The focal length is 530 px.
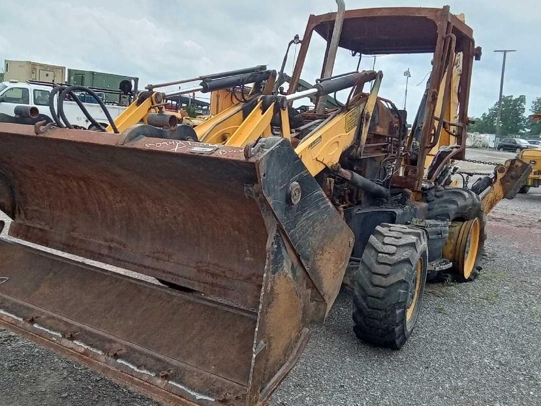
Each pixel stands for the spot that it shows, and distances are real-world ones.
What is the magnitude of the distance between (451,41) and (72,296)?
4.02 metres

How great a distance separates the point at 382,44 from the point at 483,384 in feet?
12.0

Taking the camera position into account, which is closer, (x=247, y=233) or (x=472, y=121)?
(x=247, y=233)

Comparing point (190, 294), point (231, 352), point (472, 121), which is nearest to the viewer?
point (231, 352)

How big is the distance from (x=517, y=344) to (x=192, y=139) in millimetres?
3017

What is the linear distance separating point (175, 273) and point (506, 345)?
262 centimetres

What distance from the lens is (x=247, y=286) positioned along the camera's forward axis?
2931 mm

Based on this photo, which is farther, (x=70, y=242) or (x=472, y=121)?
(x=472, y=121)

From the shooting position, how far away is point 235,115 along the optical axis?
3.98 meters

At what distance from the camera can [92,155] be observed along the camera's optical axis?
8.94ft

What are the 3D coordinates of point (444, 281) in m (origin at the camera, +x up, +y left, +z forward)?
(-0.83, -1.83, 5.74)

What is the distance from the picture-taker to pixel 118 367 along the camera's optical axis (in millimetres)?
2426

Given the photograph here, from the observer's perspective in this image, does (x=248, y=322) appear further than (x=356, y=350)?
No

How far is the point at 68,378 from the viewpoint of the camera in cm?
306

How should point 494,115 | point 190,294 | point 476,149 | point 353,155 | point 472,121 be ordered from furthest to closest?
point 494,115 > point 476,149 > point 472,121 > point 353,155 > point 190,294

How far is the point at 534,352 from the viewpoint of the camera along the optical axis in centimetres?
402

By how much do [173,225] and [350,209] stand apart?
75.1 inches

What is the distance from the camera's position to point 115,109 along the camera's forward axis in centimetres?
1698

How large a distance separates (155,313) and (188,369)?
54cm

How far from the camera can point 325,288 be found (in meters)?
2.71

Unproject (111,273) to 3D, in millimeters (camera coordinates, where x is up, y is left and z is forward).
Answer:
(-442, 1000, 3271)

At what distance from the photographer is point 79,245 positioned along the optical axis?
3.51 meters

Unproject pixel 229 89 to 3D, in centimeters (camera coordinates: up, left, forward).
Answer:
(110, 41, 522)
